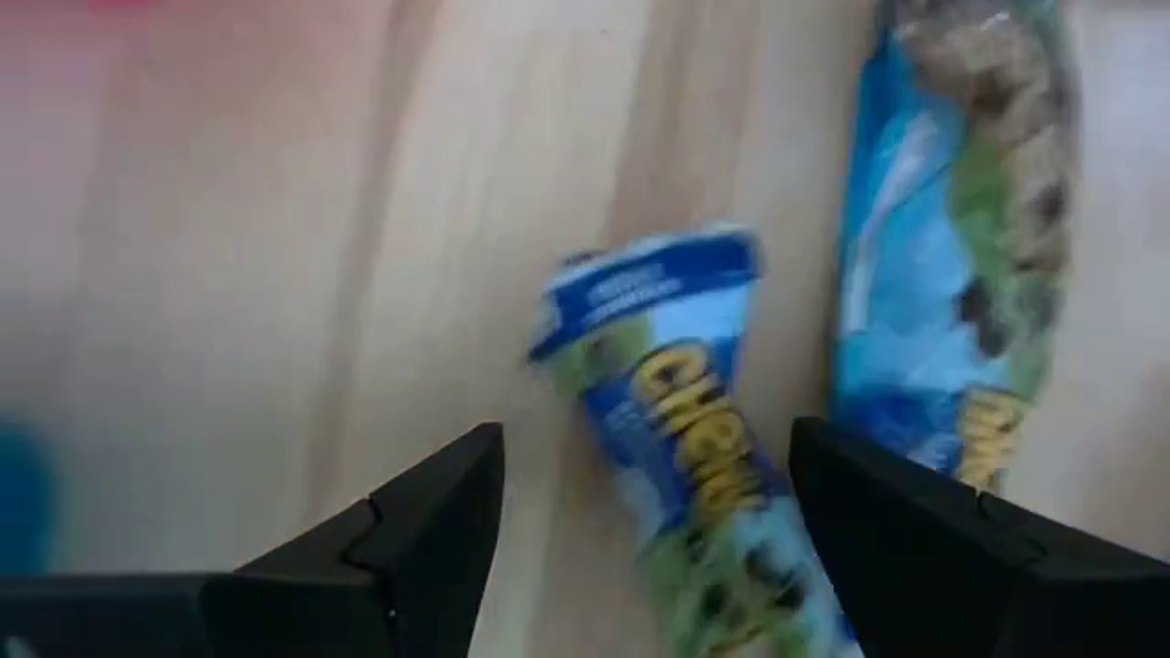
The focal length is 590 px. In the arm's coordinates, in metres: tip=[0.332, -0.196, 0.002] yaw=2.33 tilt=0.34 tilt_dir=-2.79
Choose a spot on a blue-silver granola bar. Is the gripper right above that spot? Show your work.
Blue-silver granola bar: pixel (668, 430)
Going straight down, the gripper lands at: (644, 438)
Offset right in the image ≈ 0.001 m
Offset up in the image ≈ 0.004 m
Image right, in the arm's axes = (cos(yaw), sin(yaw)) = (cos(2.33), sin(2.33)) = (-0.688, 0.725)
Image up, in the arm's axes = (-sin(yaw), cos(yaw)) = (-0.725, -0.688)
Move = offset right * image right + offset up * image up = 0.001 * (-0.688, 0.725) + 0.004 * (-0.725, -0.688) = (-0.004, -0.002) m
Goal = tip + move = (0.332, -0.196) + (-0.004, -0.002) = (0.328, -0.198) m
Distance to move = sqrt((-0.004)^2 + (-0.002)^2) = 0.004 m
Lined up (within 0.02 m)? 0.004 < 0.02, so yes
